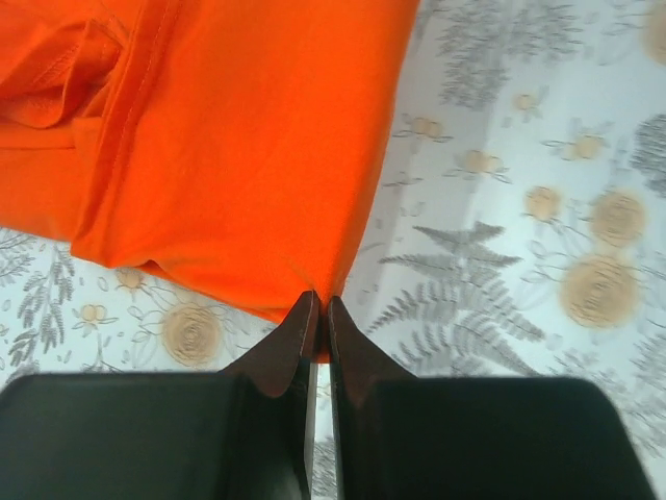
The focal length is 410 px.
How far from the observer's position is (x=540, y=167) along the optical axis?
0.226 meters

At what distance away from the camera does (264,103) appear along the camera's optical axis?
23.0 cm

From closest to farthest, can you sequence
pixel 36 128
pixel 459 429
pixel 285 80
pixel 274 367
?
pixel 459 429, pixel 274 367, pixel 285 80, pixel 36 128

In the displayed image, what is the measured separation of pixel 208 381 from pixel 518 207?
230 millimetres

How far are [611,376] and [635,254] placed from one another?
0.068 metres

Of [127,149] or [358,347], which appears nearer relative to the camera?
[358,347]

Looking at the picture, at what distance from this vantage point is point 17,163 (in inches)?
10.04

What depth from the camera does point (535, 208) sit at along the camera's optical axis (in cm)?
22.6

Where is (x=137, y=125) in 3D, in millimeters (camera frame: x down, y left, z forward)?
(-75, 110, 239)

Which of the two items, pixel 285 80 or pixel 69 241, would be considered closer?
pixel 285 80

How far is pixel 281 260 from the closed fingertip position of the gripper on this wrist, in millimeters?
74

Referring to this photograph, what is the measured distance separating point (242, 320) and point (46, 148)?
16.2cm

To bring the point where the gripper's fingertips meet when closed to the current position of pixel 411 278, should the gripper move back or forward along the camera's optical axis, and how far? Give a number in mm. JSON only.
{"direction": "forward", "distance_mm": 86}

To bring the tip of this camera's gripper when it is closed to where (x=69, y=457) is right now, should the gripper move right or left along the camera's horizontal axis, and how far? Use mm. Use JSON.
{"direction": "left", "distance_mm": 17}

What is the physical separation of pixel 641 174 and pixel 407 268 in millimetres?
136

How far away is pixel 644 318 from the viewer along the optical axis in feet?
0.718

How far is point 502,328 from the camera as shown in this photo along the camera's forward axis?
22.9cm

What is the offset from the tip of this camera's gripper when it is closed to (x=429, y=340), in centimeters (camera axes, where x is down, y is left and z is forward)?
(3.2, -6.1, 8.5)

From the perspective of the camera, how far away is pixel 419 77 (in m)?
0.235

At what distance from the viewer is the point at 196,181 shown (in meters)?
0.231

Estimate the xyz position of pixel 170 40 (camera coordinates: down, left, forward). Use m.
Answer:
(-0.125, 0.091, 0.237)

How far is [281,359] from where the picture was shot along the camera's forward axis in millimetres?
86

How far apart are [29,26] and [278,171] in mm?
179

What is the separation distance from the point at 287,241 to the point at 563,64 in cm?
18.2

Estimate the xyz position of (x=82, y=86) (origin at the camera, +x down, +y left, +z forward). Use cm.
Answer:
(-10.1, 14.7, 24.4)

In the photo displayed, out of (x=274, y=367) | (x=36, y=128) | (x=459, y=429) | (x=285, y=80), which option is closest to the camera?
(x=459, y=429)

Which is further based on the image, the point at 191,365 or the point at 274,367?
the point at 191,365
